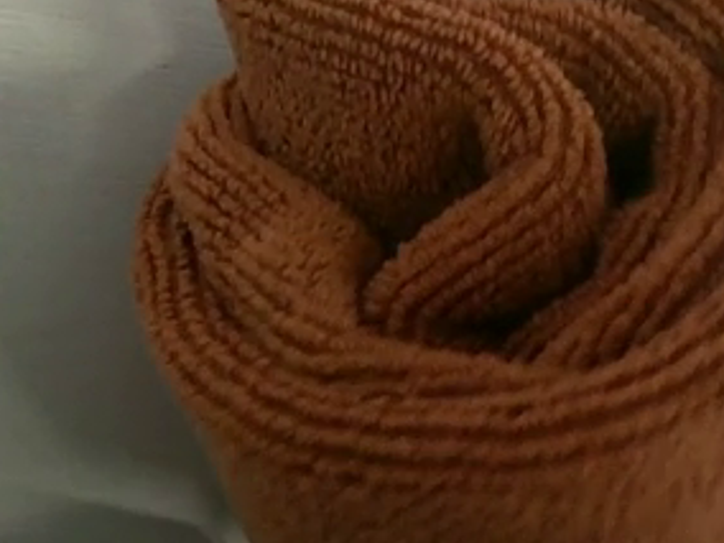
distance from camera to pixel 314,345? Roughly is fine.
8 cm
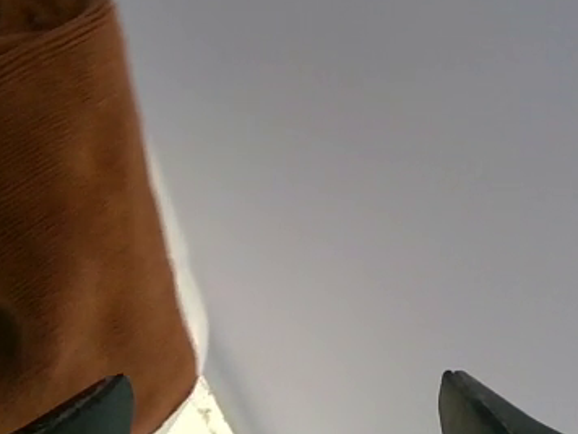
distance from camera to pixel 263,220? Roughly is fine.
34 cm
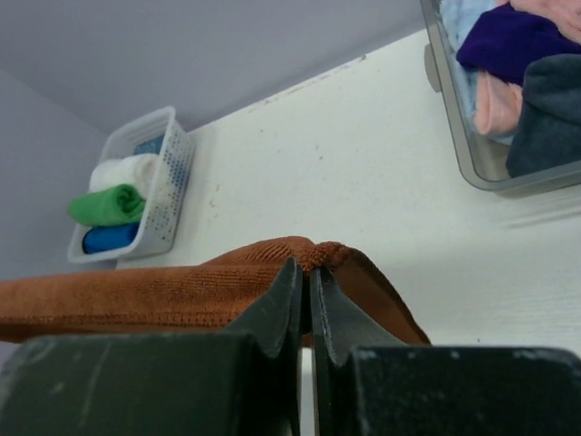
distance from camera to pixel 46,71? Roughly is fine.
87 cm
